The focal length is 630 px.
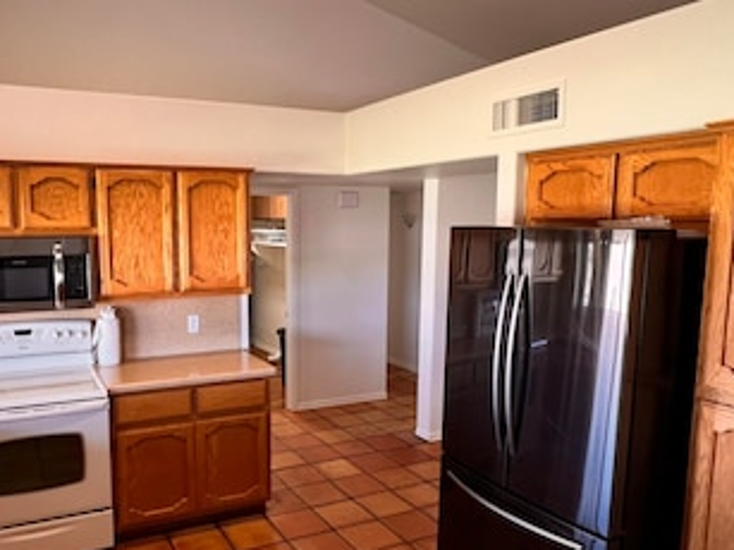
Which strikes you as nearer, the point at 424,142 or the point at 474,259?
the point at 474,259

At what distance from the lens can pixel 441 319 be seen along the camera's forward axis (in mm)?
4761

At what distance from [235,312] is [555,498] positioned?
220 centimetres

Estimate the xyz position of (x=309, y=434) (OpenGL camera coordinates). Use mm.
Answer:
(-488, -1269, -4906)

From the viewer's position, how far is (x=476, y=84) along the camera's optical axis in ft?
10.4

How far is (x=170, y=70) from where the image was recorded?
3735 mm

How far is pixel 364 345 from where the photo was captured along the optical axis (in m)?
5.76

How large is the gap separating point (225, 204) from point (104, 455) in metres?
1.48

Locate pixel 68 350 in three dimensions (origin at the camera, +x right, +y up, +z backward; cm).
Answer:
(-165, -41, -323)

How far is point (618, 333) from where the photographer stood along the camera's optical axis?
2159mm

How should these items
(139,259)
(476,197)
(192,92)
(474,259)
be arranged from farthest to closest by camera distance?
(476,197)
(192,92)
(139,259)
(474,259)

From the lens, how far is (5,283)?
113 inches

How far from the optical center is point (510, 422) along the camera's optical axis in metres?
2.50

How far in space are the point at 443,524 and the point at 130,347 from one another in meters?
1.98

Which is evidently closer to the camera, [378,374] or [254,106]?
[254,106]

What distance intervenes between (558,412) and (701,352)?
483mm

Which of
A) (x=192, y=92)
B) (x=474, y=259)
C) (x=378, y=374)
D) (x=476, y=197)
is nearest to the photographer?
(x=474, y=259)

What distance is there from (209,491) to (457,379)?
153cm

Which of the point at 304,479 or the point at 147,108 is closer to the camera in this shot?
the point at 147,108

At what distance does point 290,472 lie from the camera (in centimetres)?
416

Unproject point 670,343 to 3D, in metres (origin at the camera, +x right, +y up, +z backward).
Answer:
(0.97, -0.23, -2.22)

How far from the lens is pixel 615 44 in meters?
2.51

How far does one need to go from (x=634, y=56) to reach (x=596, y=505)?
158 centimetres
